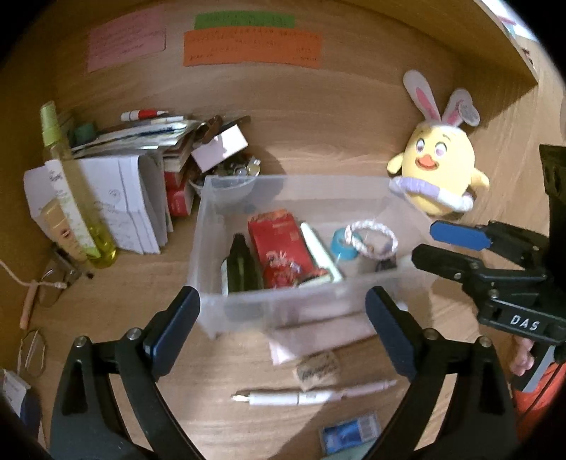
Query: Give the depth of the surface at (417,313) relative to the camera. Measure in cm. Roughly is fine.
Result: about 21 centimeters
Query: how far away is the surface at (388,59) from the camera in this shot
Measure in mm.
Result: about 265 millimeters
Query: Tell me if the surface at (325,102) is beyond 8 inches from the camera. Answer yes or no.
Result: yes
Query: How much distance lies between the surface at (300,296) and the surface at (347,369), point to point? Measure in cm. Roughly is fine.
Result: about 10 centimeters
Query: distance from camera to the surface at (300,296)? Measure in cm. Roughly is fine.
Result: about 14 centimeters
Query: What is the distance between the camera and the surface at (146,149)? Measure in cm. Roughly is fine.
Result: about 18 centimeters
